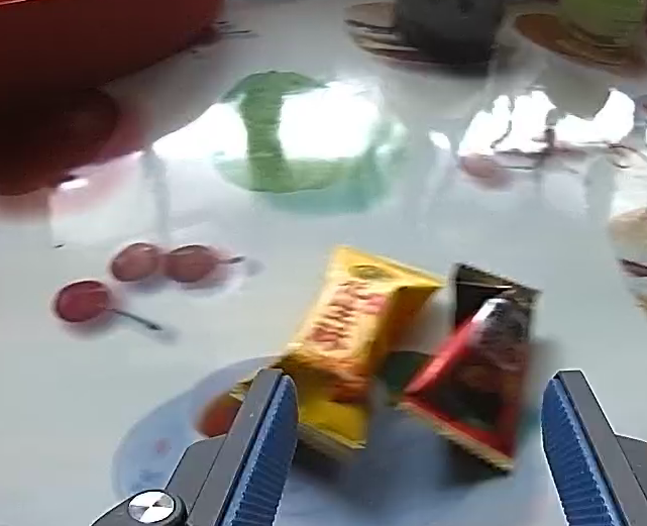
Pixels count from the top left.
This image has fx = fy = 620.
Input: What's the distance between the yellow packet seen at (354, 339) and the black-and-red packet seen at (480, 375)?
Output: 3.9 centimetres
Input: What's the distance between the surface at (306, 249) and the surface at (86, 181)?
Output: 10.0 centimetres
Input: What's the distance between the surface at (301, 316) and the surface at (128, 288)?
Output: 6.2 centimetres
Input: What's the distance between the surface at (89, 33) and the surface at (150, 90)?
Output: 4.3 centimetres
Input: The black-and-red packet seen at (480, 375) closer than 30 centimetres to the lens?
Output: yes
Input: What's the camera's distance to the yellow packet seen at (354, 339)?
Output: 17.9 centimetres
